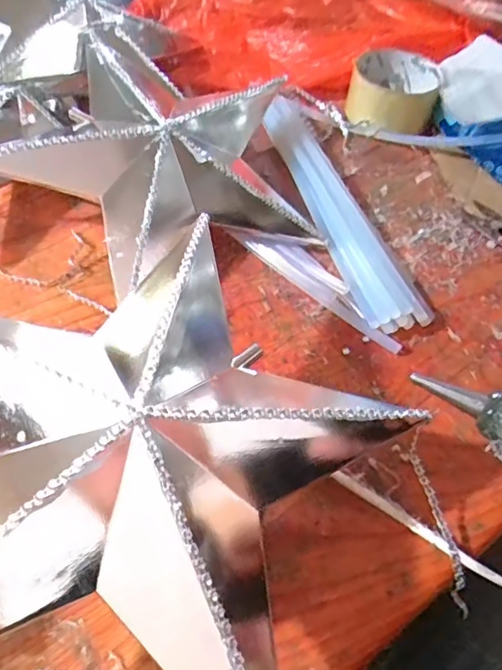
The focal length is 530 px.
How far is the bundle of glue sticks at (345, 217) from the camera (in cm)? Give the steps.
Opposite edges: (265, 112), (408, 328)
True size ≈ 20.3 cm
Size in the image = √((408 - 265)² + (328 - 112)²) = 259 px
Distance from the camera = focal length · true size / size in the image = 530 · 20.3 / 259 = 41.5 cm
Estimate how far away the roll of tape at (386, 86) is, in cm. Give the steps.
Opposite edges: (347, 91), (439, 91)
True size ≈ 8.5 cm
Size in the image = 439 - 347 = 92 px
Distance from the camera = focal length · true size / size in the image = 530 · 8.5 / 92 = 49.0 cm
